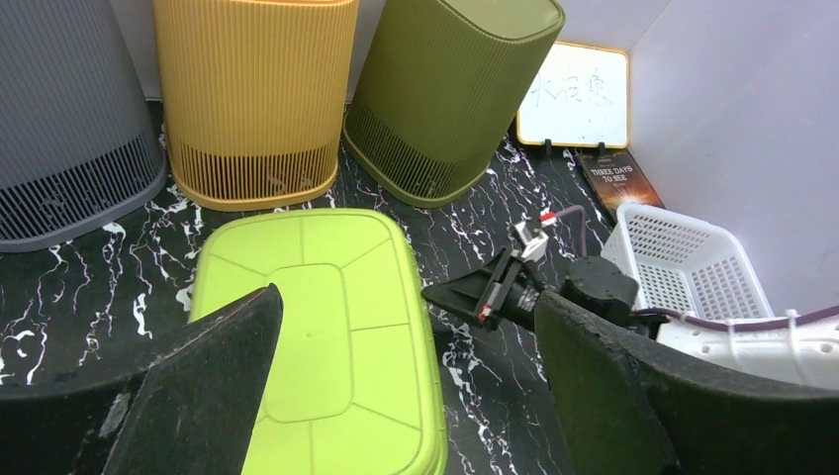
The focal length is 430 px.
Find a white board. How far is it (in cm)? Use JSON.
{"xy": [575, 106], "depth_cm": 89.1}
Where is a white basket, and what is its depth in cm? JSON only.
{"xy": [677, 252], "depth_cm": 79.6}
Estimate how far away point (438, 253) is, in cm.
68.0
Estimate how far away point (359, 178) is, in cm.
70.9
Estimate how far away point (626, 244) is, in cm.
67.3
